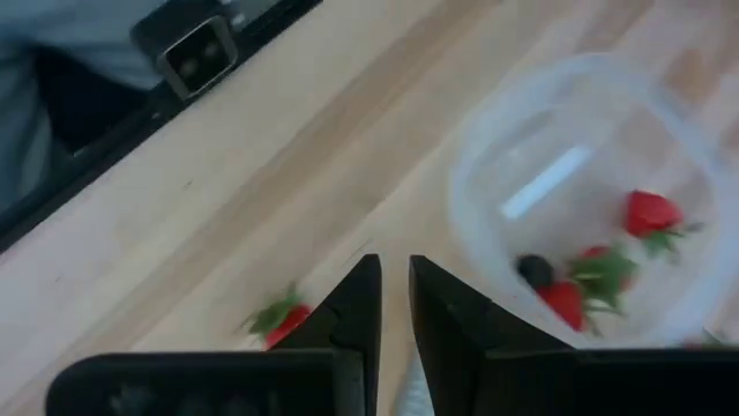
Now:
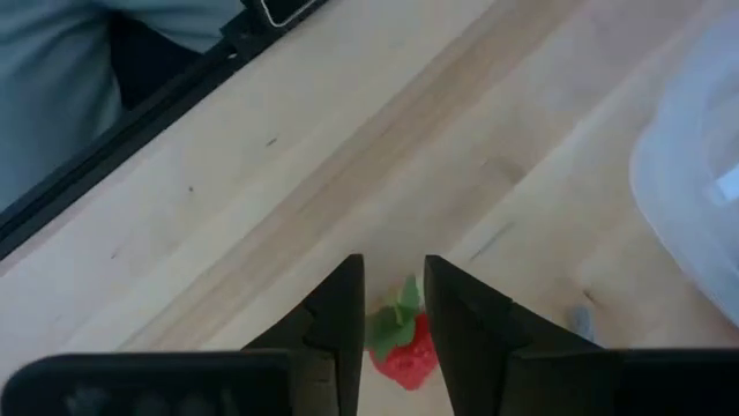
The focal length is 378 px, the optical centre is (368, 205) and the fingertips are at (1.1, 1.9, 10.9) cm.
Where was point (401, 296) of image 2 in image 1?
[285, 295]
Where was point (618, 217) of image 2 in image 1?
[442, 233]
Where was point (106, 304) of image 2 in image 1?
[47, 323]
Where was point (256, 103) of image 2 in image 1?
[176, 153]
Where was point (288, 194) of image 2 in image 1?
[200, 225]
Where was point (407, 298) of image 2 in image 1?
[288, 296]
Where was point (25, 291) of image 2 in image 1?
out of view
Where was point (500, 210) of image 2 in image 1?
[363, 230]
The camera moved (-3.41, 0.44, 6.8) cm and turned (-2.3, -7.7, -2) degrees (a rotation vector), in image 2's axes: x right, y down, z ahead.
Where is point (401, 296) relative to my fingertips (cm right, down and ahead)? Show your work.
Same point in image 1: (285, 295)
Lens distortion: small
Corrected for the turn = (285, 295) rotated by (2.3, 7.7, 2) degrees = (335, 275)
Disparity in x = 335 - 401 = -66 px
Pixels from centre = 335 - 368 = -33 px
Depth = (focal length × move right - pixels from centre × move ahead) / disparity = (378 × (-3.41) - (-33) × 6.8) / (-66) = (-1288.98 - (-224.4)) / (-66) = -1064.58 / (-66) = 16.1 cm
Right of the camera = (x - centre x) × depth / focal length = (401 - 368) × 16.1 / 378 = 1.4 cm
Down from the camera = (y - centre y) × depth / focal length = (296 - 205) × 16.1 / 378 = 3.9 cm
Offset = (right, down, depth) - fingertips = (1.4, 3.9, 16.1) - (1.1, 1.9, 10.9) = (0.3, 2.0, 5.2) cm
Between the fingers? no
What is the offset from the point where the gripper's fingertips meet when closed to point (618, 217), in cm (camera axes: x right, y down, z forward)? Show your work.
Same point in image 1: (442, 233)
Lens distortion: small
Corrected for the turn = (442, 233) rotated by (2.3, 7.7, 2) degrees = (495, 222)
Disparity in x = 495 - 618 = -123 px
Pixels from centre = 495 - 368 = 127 px
Depth = (focal length × move right - pixels from centre × move ahead) / disparity = (378 × (-3.41) - 127 × 6.8) / (-123) = (-1288.98 - 863.6) / (-123) = -2152.58 / (-123) = 17.5 cm
Right of the camera = (x - centre x) × depth / focal length = (618 - 368) × 17.5 / 378 = 11.6 cm
Down from the camera = (y - centre y) × depth / focal length = (217 - 205) × 17.5 / 378 = 0.6 cm
Offset = (right, down, depth) - fingertips = (11.6, 0.6, 17.5) - (1.1, 1.9, 10.9) = (10.5, -1.3, 6.6) cm
Between the fingers? no
